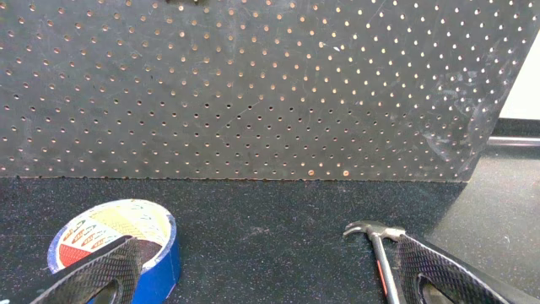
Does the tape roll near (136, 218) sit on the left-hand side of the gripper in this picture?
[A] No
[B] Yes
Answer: [B] Yes
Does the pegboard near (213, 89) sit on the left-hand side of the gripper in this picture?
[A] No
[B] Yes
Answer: [B] Yes
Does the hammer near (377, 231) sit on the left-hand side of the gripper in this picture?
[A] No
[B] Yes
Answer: [A] No
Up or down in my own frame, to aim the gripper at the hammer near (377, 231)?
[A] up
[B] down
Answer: [B] down
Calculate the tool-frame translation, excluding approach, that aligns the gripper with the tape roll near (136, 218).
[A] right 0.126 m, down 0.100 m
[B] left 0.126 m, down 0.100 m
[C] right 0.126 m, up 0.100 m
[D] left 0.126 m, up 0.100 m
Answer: [B] left 0.126 m, down 0.100 m
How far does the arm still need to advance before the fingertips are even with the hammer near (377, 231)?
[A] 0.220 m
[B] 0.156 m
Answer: [B] 0.156 m
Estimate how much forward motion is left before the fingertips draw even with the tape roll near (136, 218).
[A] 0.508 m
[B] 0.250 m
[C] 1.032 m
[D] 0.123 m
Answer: [D] 0.123 m
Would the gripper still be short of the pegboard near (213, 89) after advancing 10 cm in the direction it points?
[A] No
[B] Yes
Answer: [B] Yes
